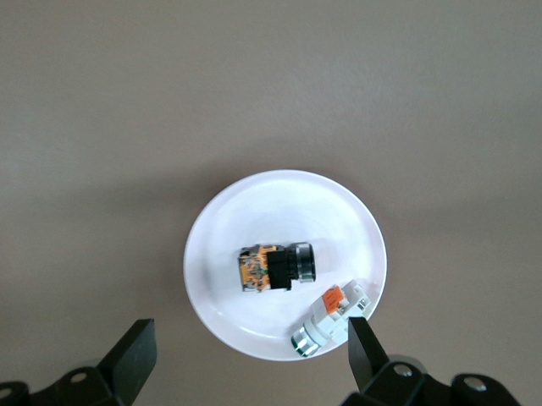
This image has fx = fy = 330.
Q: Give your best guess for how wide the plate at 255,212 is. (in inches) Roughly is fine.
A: 7
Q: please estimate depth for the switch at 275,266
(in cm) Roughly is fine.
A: 29
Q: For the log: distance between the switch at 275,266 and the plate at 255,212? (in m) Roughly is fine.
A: 0.05
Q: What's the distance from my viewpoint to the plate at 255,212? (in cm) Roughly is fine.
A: 31
